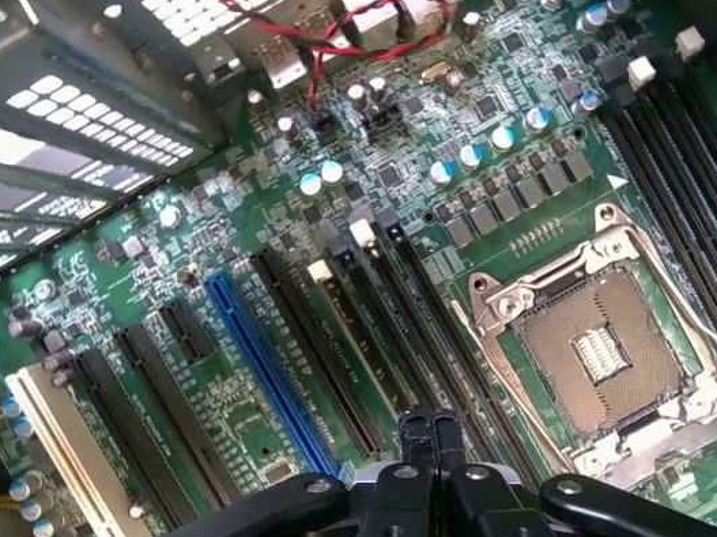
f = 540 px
I'd like the distance from the camera to the spot at pixel (x=547, y=314). Tell me briefly.
Answer: Relative to the camera, the spot at pixel (x=547, y=314) sits at a depth of 8.0 inches.
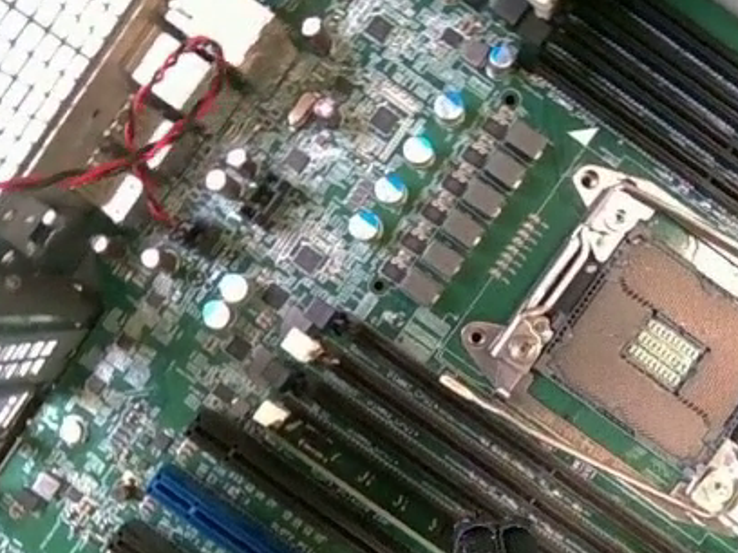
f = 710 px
I'd like the distance from the camera to the green board at (x=319, y=174). Tell me briefly.
Answer: Relative to the camera, the green board at (x=319, y=174) sits at a depth of 8.5 inches.
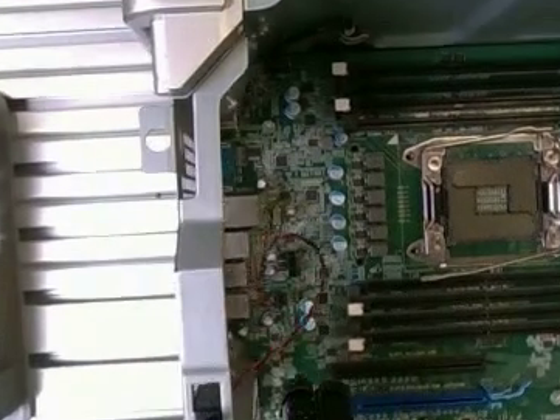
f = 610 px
I'd like the distance from the camera to the spot at pixel (x=202, y=234). Tell me briefly.
Answer: Relative to the camera, the spot at pixel (x=202, y=234) sits at a depth of 8.7 inches.
